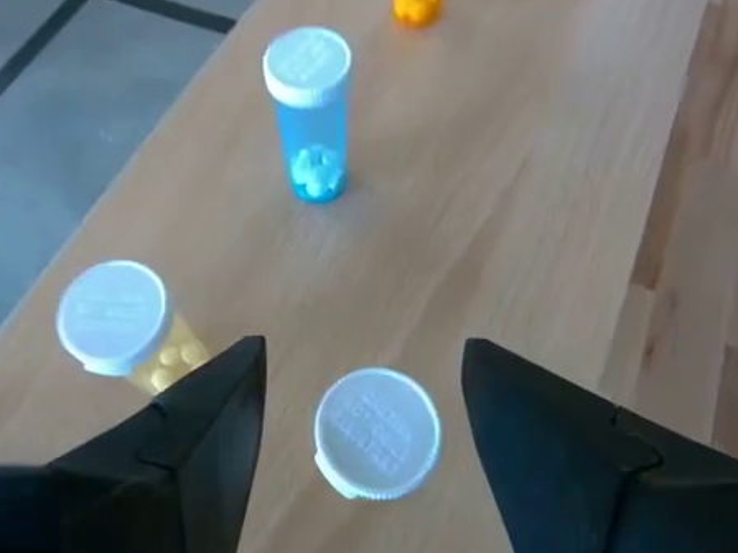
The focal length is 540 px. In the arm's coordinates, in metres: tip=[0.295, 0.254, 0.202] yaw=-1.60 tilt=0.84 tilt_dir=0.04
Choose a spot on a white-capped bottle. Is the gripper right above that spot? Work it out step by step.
White-capped bottle: pixel (376, 435)
Where the gripper would land: (375, 375)
Offset right in the image ≈ -0.001 m
Offset up in the image ≈ -0.013 m
Image right, in the arm's axes = (cos(yaw), sin(yaw)) = (cos(-1.60), sin(-1.60)) = (-0.029, -1.000)
Image up, in the arm's axes = (-sin(yaw), cos(yaw)) = (1.000, -0.029)
Move = offset right · image right + offset up · image up = -0.001 · (-0.029, -1.000) + (-0.013) · (1.000, -0.029) = (-0.013, 0.001) m
Goal = tip + move = (0.295, 0.254) + (-0.013, 0.001) = (0.282, 0.255) m
Distance to move = √((-0.013)² + 0.001²) = 0.013 m
Lined up (within 0.02 m)? 0.013 < 0.02, so yes
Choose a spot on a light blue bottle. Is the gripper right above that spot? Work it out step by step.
Light blue bottle: pixel (310, 111)
Where the gripper would land: (375, 375)
Offset right in the image ≈ -0.017 m
Offset up in the image ≈ 0.087 m
Image right, in the arm's axes = (cos(yaw), sin(yaw)) = (cos(-1.60), sin(-1.60)) = (-0.029, -1.000)
Image up, in the arm's axes = (-sin(yaw), cos(yaw)) = (1.000, -0.029)
Move = offset right · image right + offset up · image up = -0.017 · (-0.029, -1.000) + 0.087 · (1.000, -0.029) = (0.087, 0.014) m
Goal = tip + move = (0.295, 0.254) + (0.087, 0.014) = (0.382, 0.268) m
Distance to move = √(0.087² + 0.014²) = 0.088 m
Lined up (within 0.02 m)? 0.088 ≥ 0.02, so no
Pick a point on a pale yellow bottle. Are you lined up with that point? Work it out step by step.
Pale yellow bottle: pixel (122, 323)
Where the gripper would land: (375, 375)
Offset right in the image ≈ -0.059 m
Offset up in the image ≈ 0.013 m
Image right, in the arm's axes = (cos(yaw), sin(yaw)) = (cos(-1.60), sin(-1.60)) = (-0.029, -1.000)
Image up, in the arm's axes = (-sin(yaw), cos(yaw)) = (1.000, -0.029)
Move = offset right · image right + offset up · image up = -0.059 · (-0.029, -1.000) + 0.013 · (1.000, -0.029) = (0.015, 0.059) m
Goal = tip + move = (0.295, 0.254) + (0.015, 0.059) = (0.310, 0.313) m
Distance to move = √(0.015² + 0.059²) = 0.061 m
Lined up (within 0.02 m)? 0.061 ≥ 0.02, so no
